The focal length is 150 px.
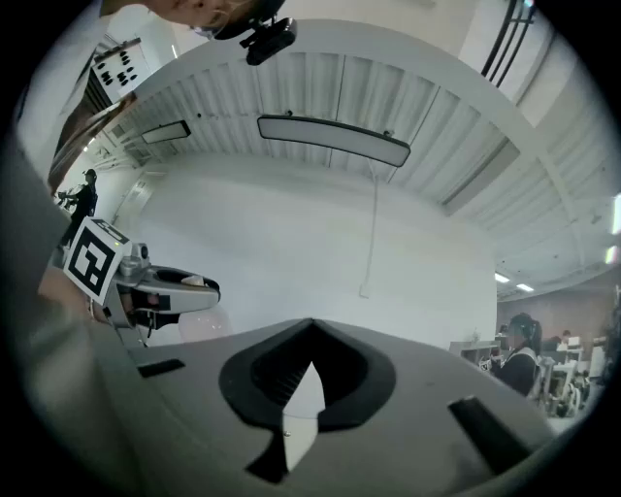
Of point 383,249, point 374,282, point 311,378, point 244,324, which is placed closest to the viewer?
point 311,378

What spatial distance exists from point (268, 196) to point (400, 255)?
1.397 meters

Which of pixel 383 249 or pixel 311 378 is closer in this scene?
pixel 311 378

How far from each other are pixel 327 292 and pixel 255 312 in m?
0.569

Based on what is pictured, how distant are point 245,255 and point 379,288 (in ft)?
3.793

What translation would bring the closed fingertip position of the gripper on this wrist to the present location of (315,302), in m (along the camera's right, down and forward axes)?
(0.040, 0.389, 0.950)

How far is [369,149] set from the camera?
3.073ft

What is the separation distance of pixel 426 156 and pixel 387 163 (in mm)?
596

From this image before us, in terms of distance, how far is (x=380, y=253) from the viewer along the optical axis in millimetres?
1222

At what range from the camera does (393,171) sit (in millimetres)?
1386

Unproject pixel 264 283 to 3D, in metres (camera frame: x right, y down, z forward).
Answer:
(-0.369, 0.314, 1.093)

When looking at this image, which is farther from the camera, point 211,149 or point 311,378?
point 211,149

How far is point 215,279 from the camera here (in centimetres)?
108.4

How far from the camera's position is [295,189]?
145.5 centimetres

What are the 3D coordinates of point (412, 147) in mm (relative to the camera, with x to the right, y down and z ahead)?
(965, -922, 1074)

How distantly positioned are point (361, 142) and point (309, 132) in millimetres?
395

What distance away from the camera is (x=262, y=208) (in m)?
1.356

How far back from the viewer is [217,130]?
1410mm

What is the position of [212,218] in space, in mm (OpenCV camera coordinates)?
(-993, -252, 1302)

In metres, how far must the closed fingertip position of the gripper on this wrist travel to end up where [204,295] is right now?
0.123

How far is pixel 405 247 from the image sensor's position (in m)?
1.255

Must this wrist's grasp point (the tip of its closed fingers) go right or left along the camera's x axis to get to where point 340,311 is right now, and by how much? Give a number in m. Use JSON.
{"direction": "right", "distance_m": 0.223}

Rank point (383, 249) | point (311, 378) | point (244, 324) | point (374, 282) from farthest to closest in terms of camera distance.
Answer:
point (383, 249) > point (374, 282) > point (244, 324) > point (311, 378)

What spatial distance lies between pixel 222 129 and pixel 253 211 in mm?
1263

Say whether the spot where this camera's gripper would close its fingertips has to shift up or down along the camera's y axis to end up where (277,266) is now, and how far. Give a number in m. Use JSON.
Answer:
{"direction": "down", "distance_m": 0.129}

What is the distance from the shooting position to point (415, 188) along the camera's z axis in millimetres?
1484

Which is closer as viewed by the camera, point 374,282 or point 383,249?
point 374,282
